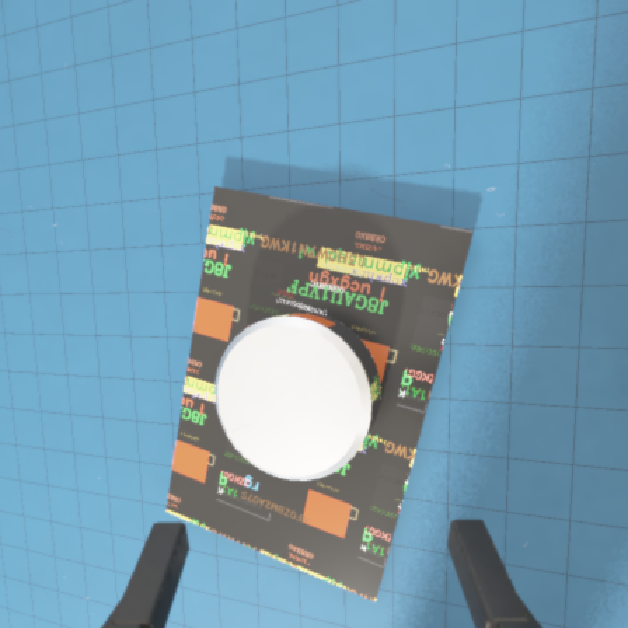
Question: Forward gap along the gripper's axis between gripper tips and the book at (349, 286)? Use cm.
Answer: 13.2 centimeters

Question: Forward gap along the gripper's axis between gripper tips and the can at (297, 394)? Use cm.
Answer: 9.1 centimeters

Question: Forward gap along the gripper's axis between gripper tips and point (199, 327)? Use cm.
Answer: 15.4 centimeters

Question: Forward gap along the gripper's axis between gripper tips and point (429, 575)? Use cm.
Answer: 8.4 centimeters

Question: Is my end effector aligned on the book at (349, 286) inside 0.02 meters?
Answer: no

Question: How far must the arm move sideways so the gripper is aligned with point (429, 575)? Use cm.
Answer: right 6.6 centimeters

